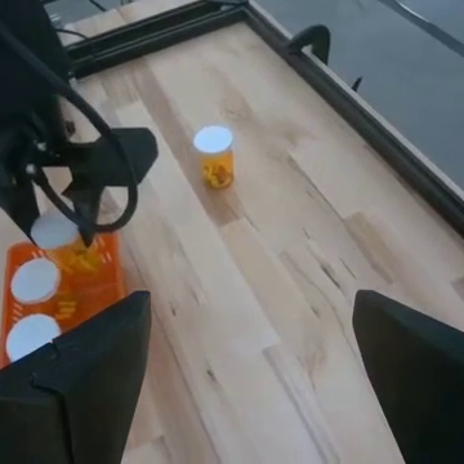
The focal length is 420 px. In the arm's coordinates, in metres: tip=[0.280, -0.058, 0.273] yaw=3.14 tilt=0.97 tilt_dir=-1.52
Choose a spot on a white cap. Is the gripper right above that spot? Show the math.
White cap: pixel (36, 329)
Going straight down, the gripper lands at: (255, 456)
Gap right in the image ≈ -0.182 m
Gap up in the image ≈ 0.092 m
Image right, in the arm's axes = (cos(yaw), sin(yaw)) = (cos(3.14), sin(3.14)) = (-1.000, 0.002)
Image up, in the arm's axes = (-sin(yaw), cos(yaw)) = (-0.002, -1.000)
Move = gap right * image right + gap up * image up = -0.182 * (-1.000, 0.002) + 0.092 * (-0.002, -1.000) = (0.182, -0.092) m
Target = tip + move = (0.280, -0.058) + (0.182, -0.092) = (0.462, -0.150) m
Distance to move = sqrt(0.182^2 + (-0.092)^2) = 0.204 m
Lined up (within 0.02 m)? 0.204 >= 0.02, so no
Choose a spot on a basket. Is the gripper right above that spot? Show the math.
Basket: pixel (90, 290)
Going straight down, the gripper lands at: (255, 456)
Gap right in the image ≈ -0.162 m
Gap up in the image ≈ 0.155 m
Image right, in the arm's axes = (cos(yaw), sin(yaw)) = (cos(3.14), sin(3.14)) = (-1.000, 0.002)
Image up, in the arm's axes = (-sin(yaw), cos(yaw)) = (-0.002, -1.000)
Move = gap right * image right + gap up * image up = -0.162 * (-1.000, 0.002) + 0.155 * (-0.002, -1.000) = (0.162, -0.155) m
Target = tip + move = (0.280, -0.058) + (0.162, -0.155) = (0.442, -0.213) m
Distance to move = sqrt(0.162^2 + (-0.155)^2) = 0.224 m
Lined up (within 0.02 m)? 0.224 >= 0.02, so no
